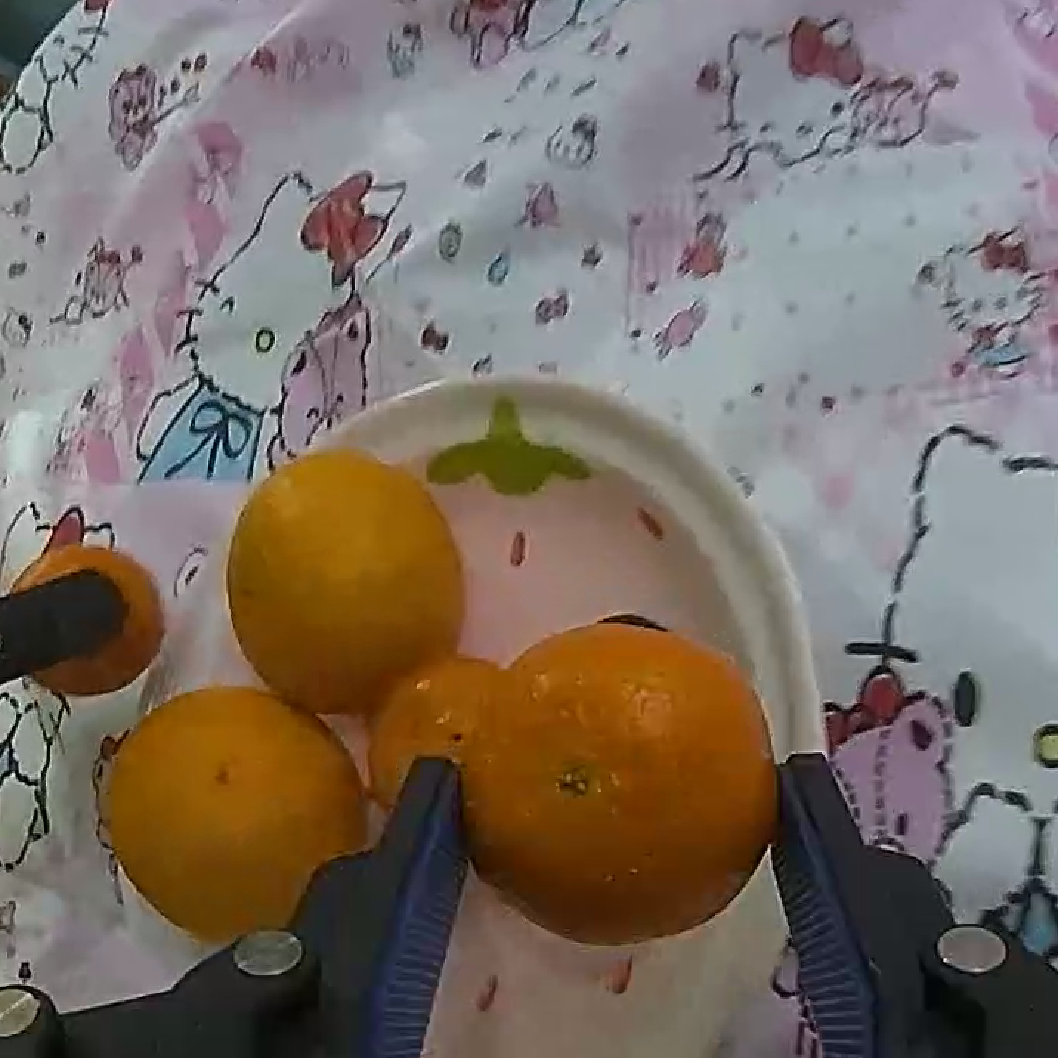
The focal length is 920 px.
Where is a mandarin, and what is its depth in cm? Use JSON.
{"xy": [619, 785], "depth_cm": 10.3}
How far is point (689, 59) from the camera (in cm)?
24.1
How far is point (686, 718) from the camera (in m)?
0.11
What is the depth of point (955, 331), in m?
0.19
